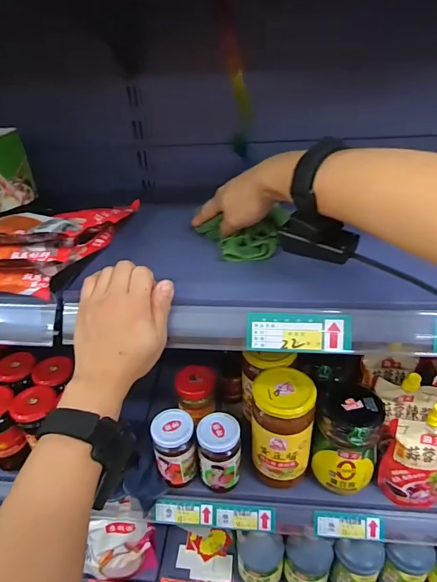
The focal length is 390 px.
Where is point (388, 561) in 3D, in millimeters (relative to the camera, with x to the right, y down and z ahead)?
(305, 485, 698)

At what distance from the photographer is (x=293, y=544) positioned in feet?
2.318

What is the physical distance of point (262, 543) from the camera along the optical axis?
0.706 metres

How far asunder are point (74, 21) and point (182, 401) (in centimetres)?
57.9

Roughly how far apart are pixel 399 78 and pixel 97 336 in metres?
0.734

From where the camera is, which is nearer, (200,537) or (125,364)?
(125,364)

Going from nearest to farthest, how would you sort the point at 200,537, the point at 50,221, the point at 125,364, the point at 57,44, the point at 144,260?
the point at 125,364
the point at 50,221
the point at 144,260
the point at 57,44
the point at 200,537

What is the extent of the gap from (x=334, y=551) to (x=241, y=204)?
2.142 feet

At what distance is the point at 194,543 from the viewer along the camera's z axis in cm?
83.6

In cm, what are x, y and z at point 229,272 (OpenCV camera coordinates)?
(1.4, -2.3, 47.1)

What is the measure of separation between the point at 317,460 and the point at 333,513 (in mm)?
81

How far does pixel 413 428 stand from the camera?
499 millimetres

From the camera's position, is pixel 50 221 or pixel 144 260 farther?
pixel 144 260

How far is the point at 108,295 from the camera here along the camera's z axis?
37.0 centimetres

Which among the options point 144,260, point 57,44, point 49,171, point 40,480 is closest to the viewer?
point 40,480

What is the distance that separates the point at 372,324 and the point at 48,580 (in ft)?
1.621

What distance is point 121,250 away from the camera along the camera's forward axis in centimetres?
48.9

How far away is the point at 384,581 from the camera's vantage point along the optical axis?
2.356 feet

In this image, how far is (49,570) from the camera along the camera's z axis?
25.8 centimetres

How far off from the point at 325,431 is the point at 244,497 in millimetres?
164

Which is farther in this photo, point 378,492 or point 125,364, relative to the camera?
point 378,492

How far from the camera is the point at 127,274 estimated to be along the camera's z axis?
0.375 m

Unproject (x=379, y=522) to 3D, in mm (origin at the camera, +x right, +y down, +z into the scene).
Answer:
(225, 324, 546)
